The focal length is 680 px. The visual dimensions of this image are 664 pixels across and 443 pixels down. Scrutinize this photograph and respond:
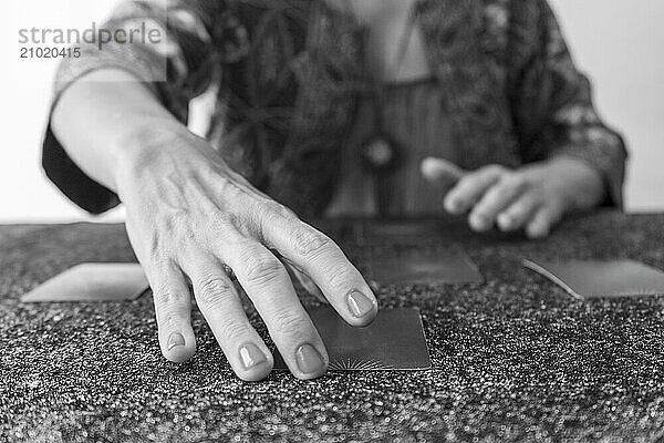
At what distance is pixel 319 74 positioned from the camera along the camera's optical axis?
89cm

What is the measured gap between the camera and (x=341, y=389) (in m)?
0.33

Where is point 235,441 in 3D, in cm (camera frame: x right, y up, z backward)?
(-5, -10, -32)

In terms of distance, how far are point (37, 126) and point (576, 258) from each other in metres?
0.81

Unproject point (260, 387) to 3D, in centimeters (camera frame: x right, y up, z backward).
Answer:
(-3, -8, -33)

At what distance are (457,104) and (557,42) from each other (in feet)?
0.65

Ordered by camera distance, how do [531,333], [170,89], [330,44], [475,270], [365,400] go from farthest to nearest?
1. [330,44]
2. [170,89]
3. [475,270]
4. [531,333]
5. [365,400]

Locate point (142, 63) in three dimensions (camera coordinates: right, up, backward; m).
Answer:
(-0.19, 0.16, -0.67)

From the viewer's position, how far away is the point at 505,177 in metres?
0.77

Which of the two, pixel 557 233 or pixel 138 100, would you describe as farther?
pixel 557 233

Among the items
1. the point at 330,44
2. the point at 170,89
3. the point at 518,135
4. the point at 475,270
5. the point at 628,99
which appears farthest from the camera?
the point at 628,99

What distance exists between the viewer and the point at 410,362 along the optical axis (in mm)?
355

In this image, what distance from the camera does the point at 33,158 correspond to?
1.25m

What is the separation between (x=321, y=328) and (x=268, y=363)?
0.08 meters

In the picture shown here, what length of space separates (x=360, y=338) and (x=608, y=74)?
1695 mm

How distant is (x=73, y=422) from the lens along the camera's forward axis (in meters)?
0.32

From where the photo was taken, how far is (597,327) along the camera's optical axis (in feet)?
1.35

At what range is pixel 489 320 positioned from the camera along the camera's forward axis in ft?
1.41

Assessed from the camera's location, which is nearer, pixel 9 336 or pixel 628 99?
pixel 9 336

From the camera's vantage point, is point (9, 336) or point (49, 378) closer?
point (49, 378)

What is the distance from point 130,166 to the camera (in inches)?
19.3

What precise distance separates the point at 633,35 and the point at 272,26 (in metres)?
1.31

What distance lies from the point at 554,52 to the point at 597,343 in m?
0.72
